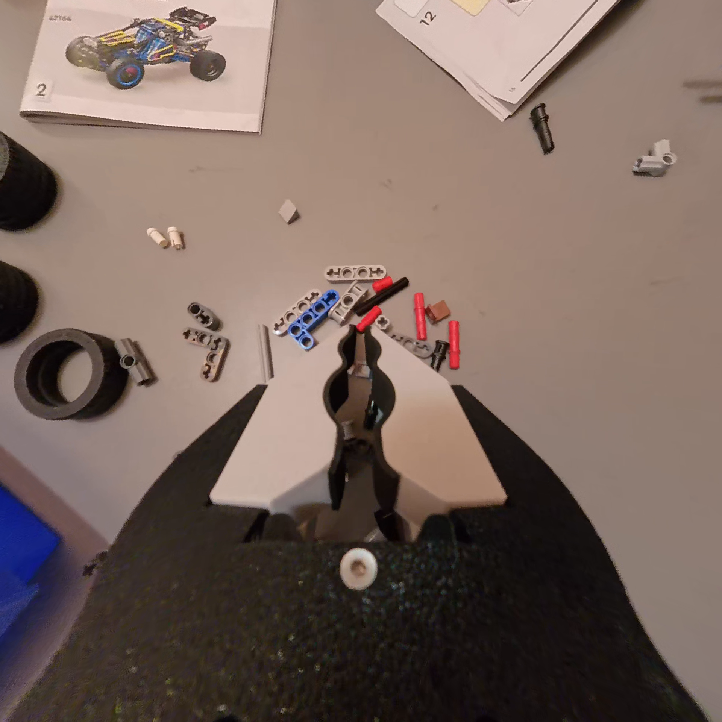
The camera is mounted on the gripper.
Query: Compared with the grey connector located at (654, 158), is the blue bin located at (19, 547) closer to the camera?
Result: yes
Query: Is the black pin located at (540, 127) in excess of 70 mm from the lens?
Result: yes
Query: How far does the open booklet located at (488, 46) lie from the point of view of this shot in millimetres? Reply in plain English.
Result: About 168 mm.
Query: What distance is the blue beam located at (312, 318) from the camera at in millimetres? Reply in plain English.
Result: The blue beam located at (312, 318) sits about 149 mm away.
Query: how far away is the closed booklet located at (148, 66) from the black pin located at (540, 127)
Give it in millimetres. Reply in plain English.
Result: Approximately 223 mm.
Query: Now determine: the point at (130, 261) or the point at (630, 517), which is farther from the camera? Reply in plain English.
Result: The point at (130, 261) sits farther back.
